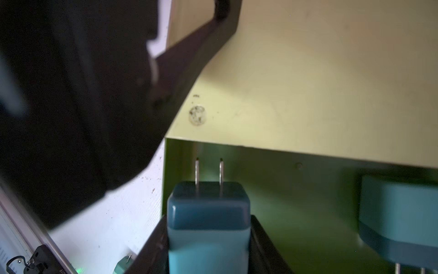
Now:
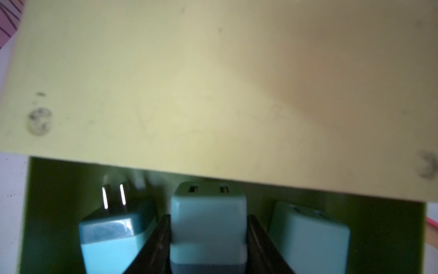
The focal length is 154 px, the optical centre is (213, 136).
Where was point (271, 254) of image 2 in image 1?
on the gripper
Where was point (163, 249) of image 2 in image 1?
on the gripper
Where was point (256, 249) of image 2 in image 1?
on the gripper
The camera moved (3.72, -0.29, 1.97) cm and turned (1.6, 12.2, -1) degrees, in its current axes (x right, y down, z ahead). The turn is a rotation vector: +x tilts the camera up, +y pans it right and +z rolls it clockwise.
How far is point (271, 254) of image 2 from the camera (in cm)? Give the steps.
Same point in image 1: it moves with the camera, so can't triangulate
Depth by eye: about 6.2 cm
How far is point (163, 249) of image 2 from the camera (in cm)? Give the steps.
Same point in image 1: it moves with the camera, so can't triangulate
Depth by eye: about 7.3 cm
